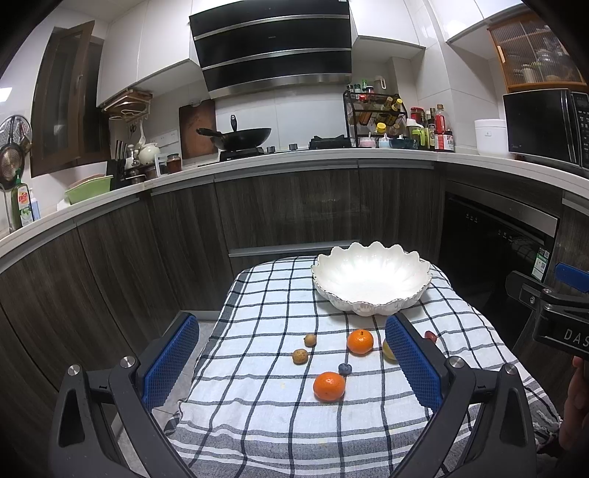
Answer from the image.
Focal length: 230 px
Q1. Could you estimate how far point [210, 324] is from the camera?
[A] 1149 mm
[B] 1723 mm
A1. [A]

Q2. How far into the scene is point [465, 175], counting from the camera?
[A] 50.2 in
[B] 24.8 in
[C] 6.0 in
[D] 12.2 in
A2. [B]

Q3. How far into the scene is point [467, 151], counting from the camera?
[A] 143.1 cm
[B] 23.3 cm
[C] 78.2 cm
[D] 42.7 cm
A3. [C]

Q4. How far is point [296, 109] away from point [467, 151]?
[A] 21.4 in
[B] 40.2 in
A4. [B]

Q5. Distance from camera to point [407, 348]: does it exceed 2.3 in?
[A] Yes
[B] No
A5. [A]

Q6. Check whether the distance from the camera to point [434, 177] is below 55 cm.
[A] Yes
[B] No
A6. [B]

